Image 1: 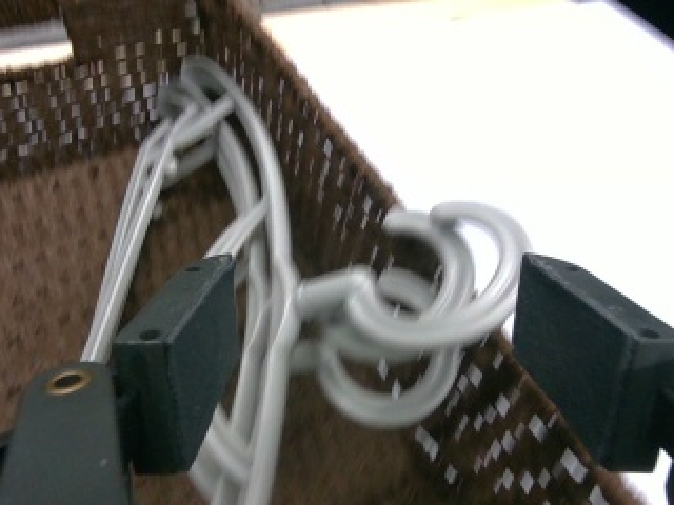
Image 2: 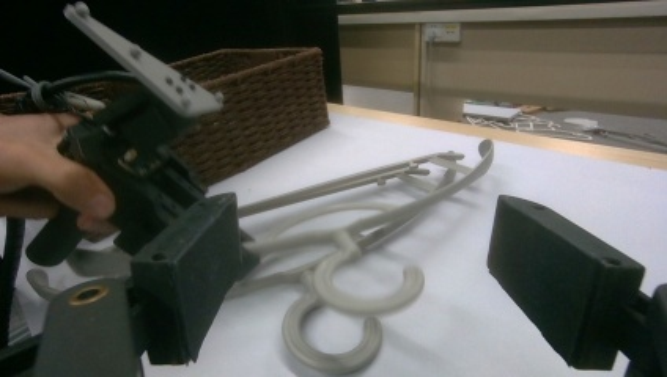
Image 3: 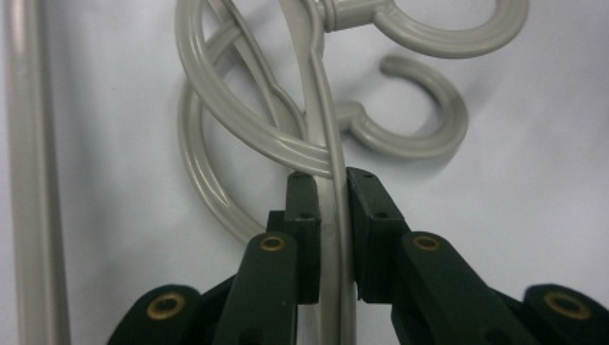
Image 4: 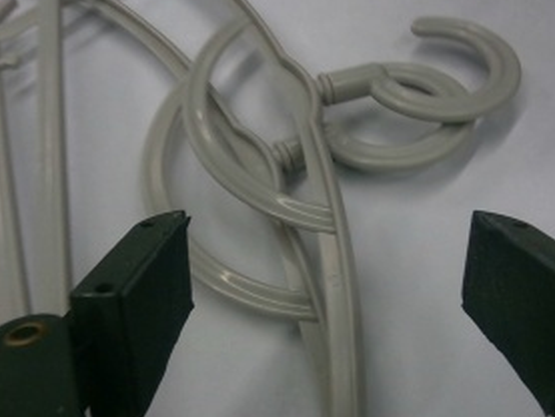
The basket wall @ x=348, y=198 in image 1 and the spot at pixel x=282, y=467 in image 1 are 5.6 in apart.
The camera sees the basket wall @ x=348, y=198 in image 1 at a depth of 8.9 in.
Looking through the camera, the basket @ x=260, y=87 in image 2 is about 17.5 in away.
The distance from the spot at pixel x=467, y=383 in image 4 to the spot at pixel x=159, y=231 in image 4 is 4.3 in.
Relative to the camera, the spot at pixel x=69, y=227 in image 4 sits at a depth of 7.4 in.
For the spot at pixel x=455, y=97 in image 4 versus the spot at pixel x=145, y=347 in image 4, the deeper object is the spot at pixel x=455, y=97 in image 4.
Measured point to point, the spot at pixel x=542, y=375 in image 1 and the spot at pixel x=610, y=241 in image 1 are 13.9 in apart.
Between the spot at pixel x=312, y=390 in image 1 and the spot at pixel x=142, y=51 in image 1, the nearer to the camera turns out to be the spot at pixel x=312, y=390 in image 1.
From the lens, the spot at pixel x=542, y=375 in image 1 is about 3.7 in away.
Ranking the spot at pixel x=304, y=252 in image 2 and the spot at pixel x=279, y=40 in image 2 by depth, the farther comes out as the spot at pixel x=279, y=40 in image 2.
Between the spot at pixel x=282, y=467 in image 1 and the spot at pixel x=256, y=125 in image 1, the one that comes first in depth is the spot at pixel x=282, y=467 in image 1.
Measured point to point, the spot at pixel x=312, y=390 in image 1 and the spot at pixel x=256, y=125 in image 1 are 6.3 in apart.
